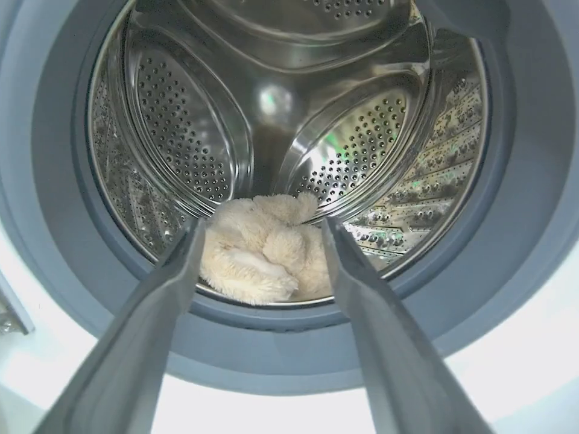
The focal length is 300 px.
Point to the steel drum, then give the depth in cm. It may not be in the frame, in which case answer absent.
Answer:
(x=271, y=108), 51 cm
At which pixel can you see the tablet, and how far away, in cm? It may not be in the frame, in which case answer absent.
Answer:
absent
